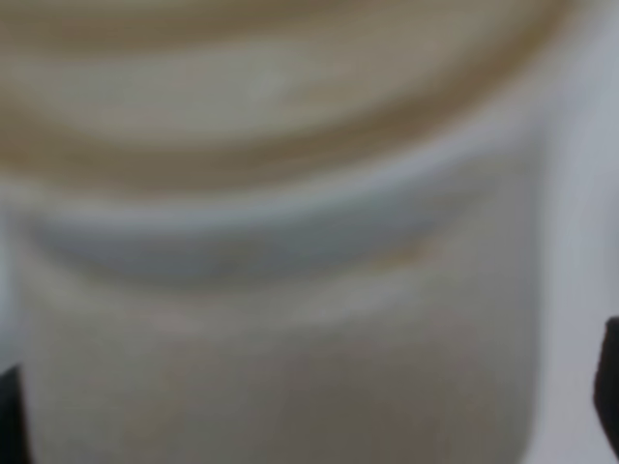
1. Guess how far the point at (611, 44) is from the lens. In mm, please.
222 millimetres
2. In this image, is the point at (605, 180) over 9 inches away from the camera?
no
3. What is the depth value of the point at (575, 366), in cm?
14.5 centimetres
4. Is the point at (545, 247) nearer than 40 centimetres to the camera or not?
yes
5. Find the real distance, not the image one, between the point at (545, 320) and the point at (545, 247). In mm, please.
23 millimetres
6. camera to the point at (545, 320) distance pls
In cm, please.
15.5 centimetres
